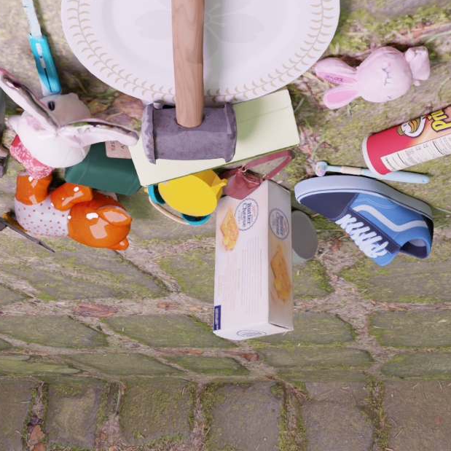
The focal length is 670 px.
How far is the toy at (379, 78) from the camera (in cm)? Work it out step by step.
Edges: (316, 76), (428, 54)
Physical span: about 11.4 cm
Span in the image = sqrt((428 - 316)^2 + (76 - 54)^2) = 114 px
Distance from the camera = focal length * physical span / span in the image = 670 * 11.4 / 114 = 67.0 cm
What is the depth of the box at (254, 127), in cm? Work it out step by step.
Edges: (134, 166), (294, 115)
Physical span: about 19.1 cm
Span in the image = sqrt((294 - 134)^2 + (166 - 115)^2) = 168 px
Distance from the camera = focal length * physical span / span in the image = 670 * 19.1 / 168 = 76.2 cm
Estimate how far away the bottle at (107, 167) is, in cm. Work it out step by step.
Edges: (66, 168), (140, 187)
Physical span: about 9.8 cm
Span in the image = sqrt((140 - 66)^2 + (187 - 168)^2) = 76 px
Distance from the camera = focal length * physical span / span in the image = 670 * 9.8 / 76 = 86.4 cm
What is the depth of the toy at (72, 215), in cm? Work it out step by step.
Edges: (15, 198), (131, 223)
Physical span: about 17.4 cm
Span in the image = sqrt((131 - 15)^2 + (223 - 198)^2) = 119 px
Distance from the camera = focal length * physical span / span in the image = 670 * 17.4 / 119 = 98.0 cm
